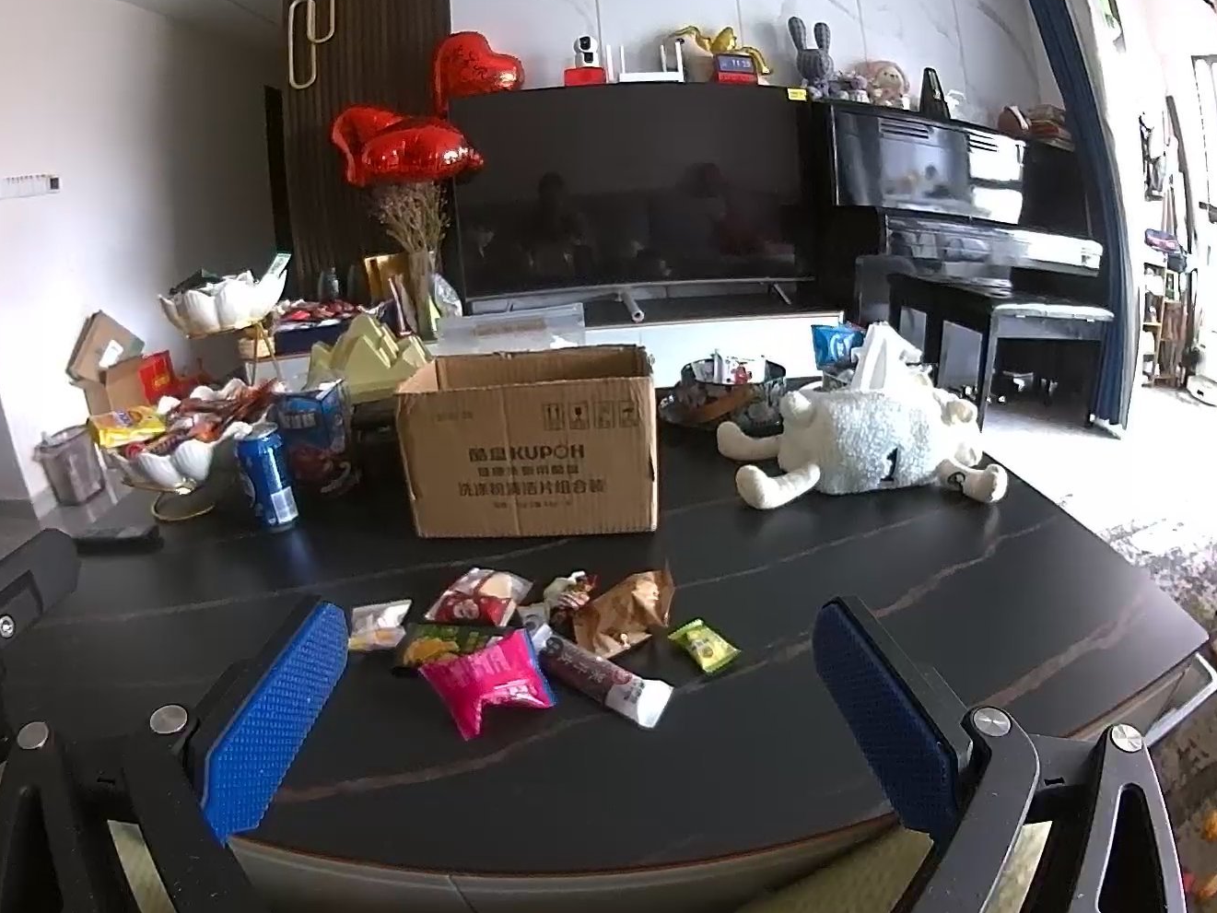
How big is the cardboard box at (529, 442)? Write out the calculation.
Actual size ≈ 23.1 cm
Opposite edges: (399, 449), (655, 437)
Apparent size = √((655 − 399)² + (449 − 437)²) = 256 px
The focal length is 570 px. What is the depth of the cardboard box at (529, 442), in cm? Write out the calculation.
Distance = focal length × actual size / apparent size = 570 × 23.1 / 256 = 51.4 cm
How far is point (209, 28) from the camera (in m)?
2.217
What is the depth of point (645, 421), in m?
0.485
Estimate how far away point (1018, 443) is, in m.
1.554
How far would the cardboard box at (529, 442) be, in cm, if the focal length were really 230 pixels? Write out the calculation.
Distance = focal length × actual size / apparent size = 230 × 23.1 / 256 = 20.8 cm
